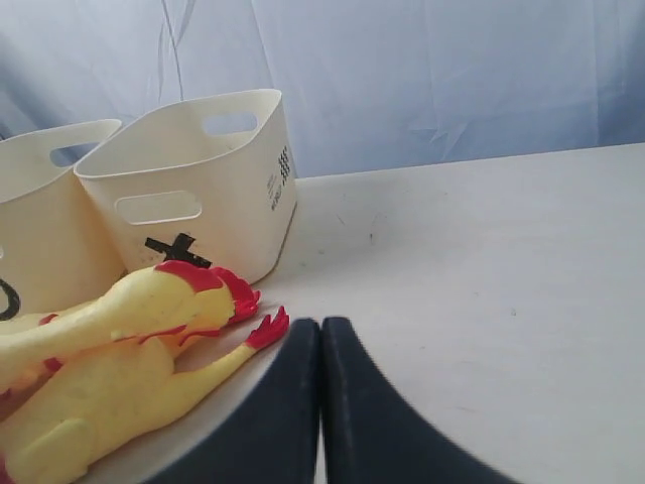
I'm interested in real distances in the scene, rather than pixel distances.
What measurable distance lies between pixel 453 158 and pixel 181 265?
1.908ft

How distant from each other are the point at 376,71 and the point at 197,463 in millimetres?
732

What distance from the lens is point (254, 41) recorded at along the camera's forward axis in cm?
75.2

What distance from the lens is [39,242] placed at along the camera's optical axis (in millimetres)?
442

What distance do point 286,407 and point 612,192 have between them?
0.543 metres

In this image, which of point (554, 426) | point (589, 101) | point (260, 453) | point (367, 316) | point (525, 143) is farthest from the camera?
point (525, 143)

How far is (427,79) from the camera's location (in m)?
0.737

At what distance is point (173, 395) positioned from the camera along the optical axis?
1.176 feet

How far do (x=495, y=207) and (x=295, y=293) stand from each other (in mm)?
239

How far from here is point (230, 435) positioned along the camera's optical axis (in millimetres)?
70

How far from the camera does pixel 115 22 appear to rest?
0.784m

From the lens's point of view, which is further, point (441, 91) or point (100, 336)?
point (441, 91)

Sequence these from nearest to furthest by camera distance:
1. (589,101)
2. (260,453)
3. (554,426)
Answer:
(260,453), (554,426), (589,101)

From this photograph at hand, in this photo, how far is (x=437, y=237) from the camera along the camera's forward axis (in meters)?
0.512

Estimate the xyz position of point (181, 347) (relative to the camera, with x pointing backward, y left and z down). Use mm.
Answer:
(-409, 114, 104)

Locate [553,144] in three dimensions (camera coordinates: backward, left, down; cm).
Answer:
(-75.6, -35.2, -11.5)

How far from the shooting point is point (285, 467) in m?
0.061

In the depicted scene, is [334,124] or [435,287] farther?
[334,124]

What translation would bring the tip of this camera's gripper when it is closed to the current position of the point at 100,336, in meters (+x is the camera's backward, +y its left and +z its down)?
(-0.193, 0.138, 0.040)

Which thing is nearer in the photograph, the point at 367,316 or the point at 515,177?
the point at 367,316

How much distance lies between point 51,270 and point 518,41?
639 millimetres

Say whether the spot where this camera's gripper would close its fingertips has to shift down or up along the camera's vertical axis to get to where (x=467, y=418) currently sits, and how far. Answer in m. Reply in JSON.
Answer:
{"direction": "down", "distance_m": 0.096}

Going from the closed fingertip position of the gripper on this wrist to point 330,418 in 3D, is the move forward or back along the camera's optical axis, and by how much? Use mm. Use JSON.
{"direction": "back", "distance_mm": 31}

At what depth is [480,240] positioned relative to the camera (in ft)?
1.614

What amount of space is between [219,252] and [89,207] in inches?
5.94

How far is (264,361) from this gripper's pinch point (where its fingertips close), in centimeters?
29.6

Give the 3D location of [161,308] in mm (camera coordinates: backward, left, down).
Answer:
(-314, 100, 55)
